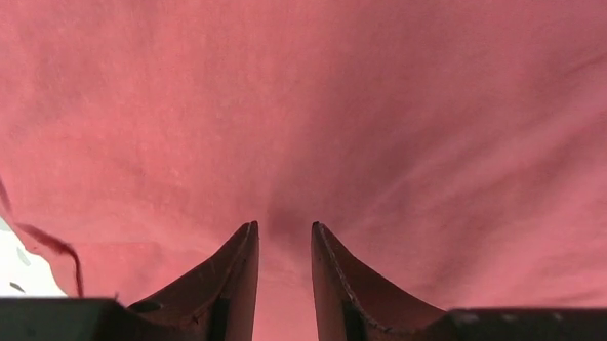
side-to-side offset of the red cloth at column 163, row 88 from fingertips Around 0.044 m to the left.
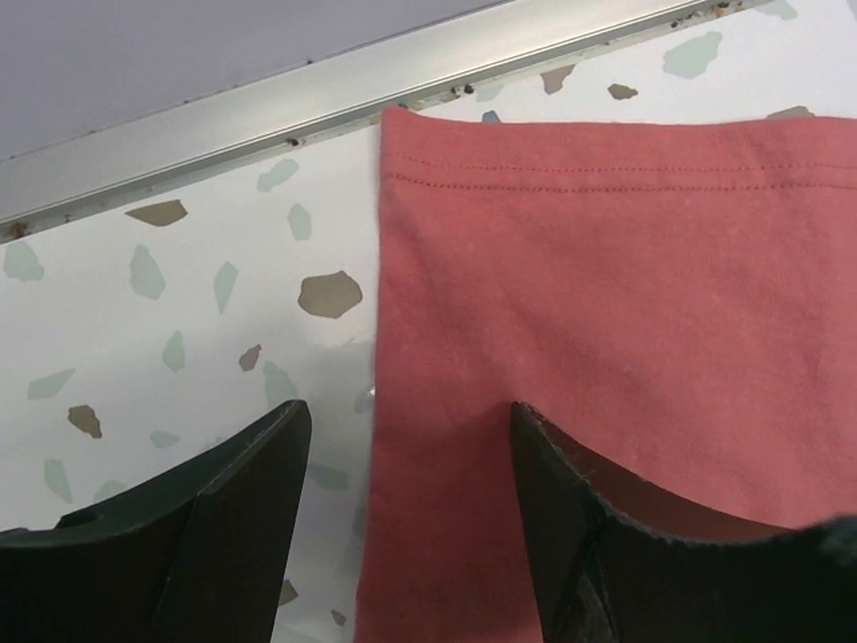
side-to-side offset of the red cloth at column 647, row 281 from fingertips Around 0.071 m to the right.
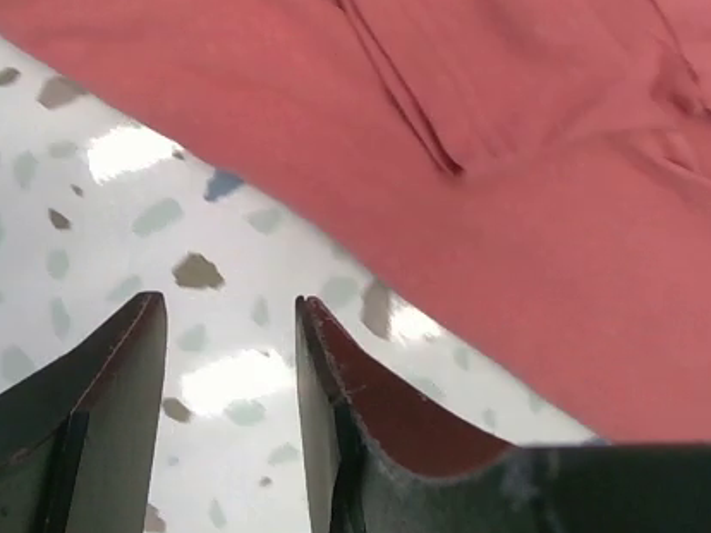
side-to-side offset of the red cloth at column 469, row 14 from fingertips Around 0.087 m to the right.
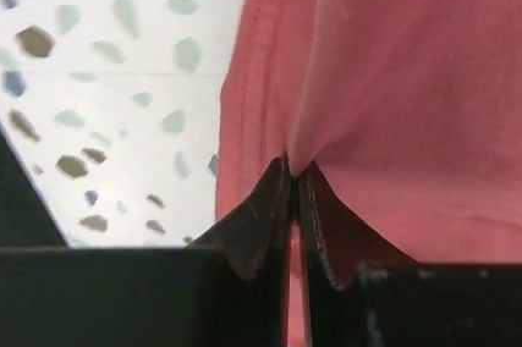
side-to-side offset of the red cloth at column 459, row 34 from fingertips Around 0.049 m to the right.
